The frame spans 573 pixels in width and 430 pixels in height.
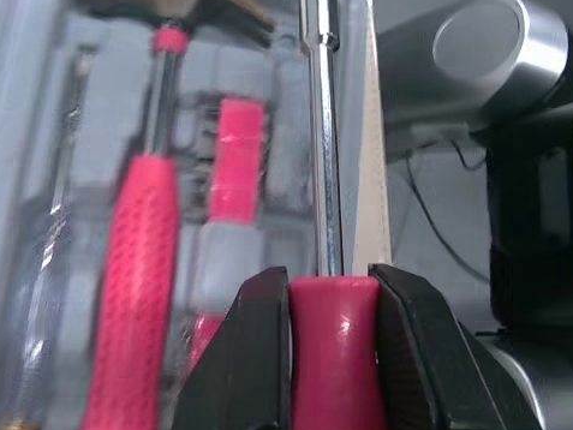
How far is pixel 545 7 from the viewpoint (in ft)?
1.064

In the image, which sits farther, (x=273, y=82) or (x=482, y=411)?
(x=273, y=82)

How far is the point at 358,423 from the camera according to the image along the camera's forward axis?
7.6 cm

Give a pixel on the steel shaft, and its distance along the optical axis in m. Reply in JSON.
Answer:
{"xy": [320, 135], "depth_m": 0.099}

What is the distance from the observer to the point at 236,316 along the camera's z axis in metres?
0.077

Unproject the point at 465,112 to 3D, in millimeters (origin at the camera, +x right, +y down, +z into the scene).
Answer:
(124, -71, 333)

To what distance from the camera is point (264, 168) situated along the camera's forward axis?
0.558 ft

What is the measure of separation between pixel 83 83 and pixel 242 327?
4.93 inches

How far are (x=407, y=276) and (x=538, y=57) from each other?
0.285 metres

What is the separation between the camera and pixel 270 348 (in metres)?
0.068

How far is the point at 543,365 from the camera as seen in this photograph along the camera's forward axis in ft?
0.896

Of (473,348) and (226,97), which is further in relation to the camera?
(226,97)

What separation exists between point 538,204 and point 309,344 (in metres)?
0.238

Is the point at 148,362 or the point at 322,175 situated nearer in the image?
the point at 322,175

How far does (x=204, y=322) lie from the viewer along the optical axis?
15.1 centimetres

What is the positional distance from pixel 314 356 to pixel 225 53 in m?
0.128

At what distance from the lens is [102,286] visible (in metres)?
0.152

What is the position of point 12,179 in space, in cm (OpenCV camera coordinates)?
(-8.5, -1.1, 14.6)
